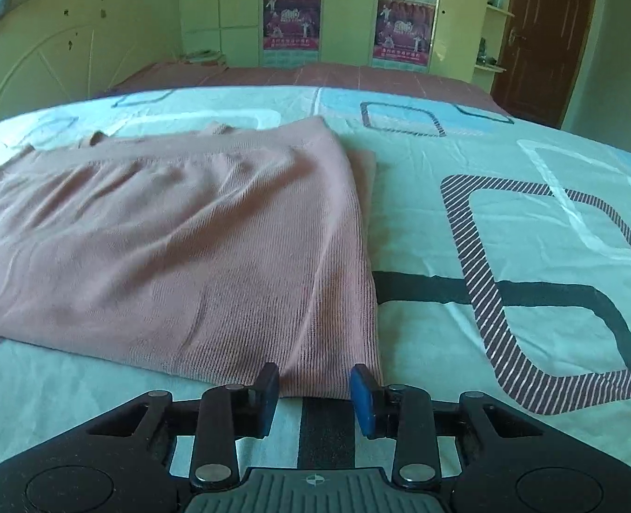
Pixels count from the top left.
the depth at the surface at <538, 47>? It's 2.113 m away.
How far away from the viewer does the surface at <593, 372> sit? It's roughly 0.158 m from the lens.
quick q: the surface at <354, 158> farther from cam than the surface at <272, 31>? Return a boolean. False
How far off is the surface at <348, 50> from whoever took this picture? It's 2.067 m away.
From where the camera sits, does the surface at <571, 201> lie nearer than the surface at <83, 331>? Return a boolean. False
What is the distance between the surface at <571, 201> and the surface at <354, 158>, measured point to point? The distance is about 0.250 m.
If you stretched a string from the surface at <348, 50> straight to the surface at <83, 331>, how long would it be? roughly 2.418 m
